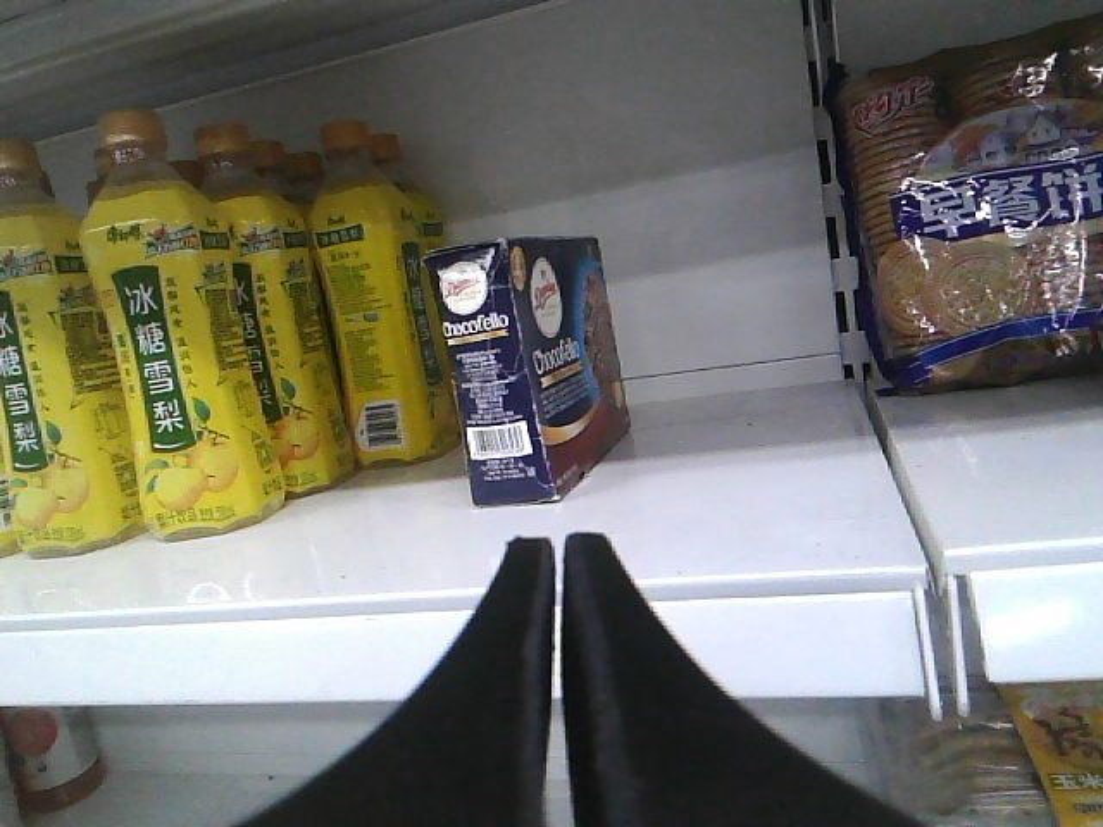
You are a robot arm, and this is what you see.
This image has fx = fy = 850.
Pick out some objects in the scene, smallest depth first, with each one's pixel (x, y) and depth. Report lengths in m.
- dark blue Chocofello box: [528, 326], 0.383 m
- yellow drink bottle: [157, 250], 0.411 m
- yellow drink bottle: [69, 462], 0.437 m
- clear plastic package: [972, 176], 0.447 m
- yellow drink bottle: [9, 545], 0.475 m
- clear plastic package: [972, 771], 0.481 m
- yellow drink bottle: [286, 340], 0.484 m
- yellow snack package: [1060, 724], 0.492 m
- yellow drink bottle: [366, 238], 0.513 m
- yellow drink bottle: [267, 155], 0.541 m
- yellow drink bottle: [386, 149], 0.584 m
- yellow drink bottle: [304, 173], 0.603 m
- red and white can: [57, 764], 0.779 m

